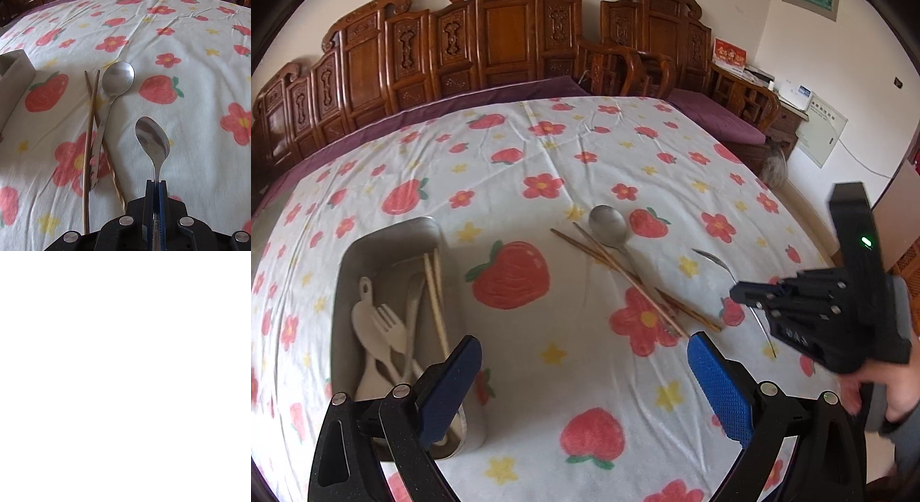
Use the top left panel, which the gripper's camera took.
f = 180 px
What is the Euclidean distance between the metal tray near x=13, y=75 and the larger metal spoon near x=118, y=78?
17.6 cm.

Say the depth of the small metal spoon near x=153, y=138.
13.3 cm.

Is the separation between the larger metal spoon near x=118, y=78 and the camera under 40 cm? (Y/N)
Y.

What's the z-distance of the metal tray near x=13, y=75 from the camera?
23.7 cm.

